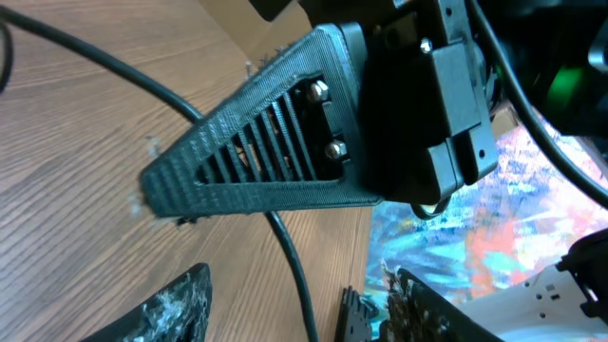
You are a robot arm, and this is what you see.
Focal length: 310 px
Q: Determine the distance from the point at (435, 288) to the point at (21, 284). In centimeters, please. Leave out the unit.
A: 112.3
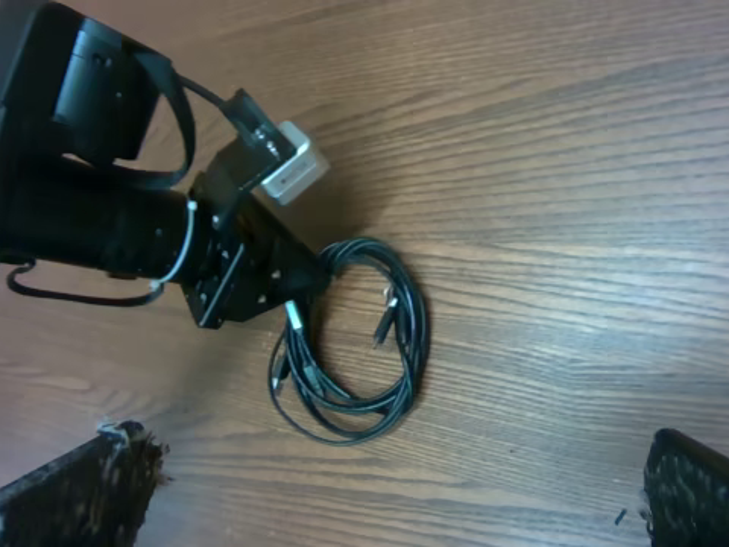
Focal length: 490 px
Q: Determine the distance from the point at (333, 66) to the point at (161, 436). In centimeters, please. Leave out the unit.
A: 38.3
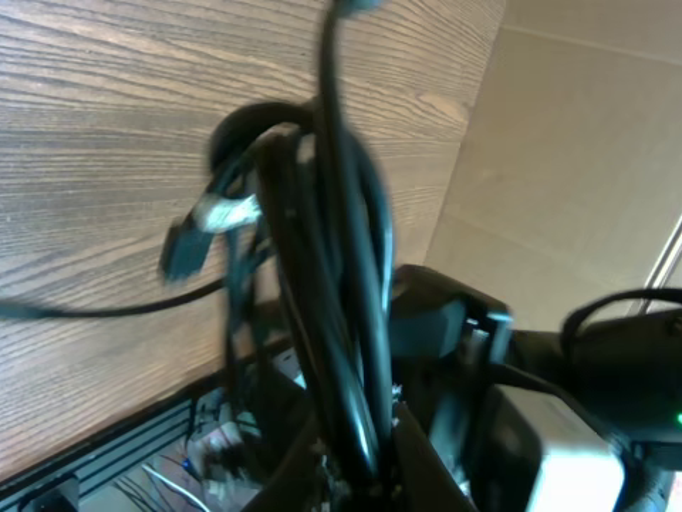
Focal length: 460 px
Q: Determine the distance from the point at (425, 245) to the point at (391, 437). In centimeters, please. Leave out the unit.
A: 95.0
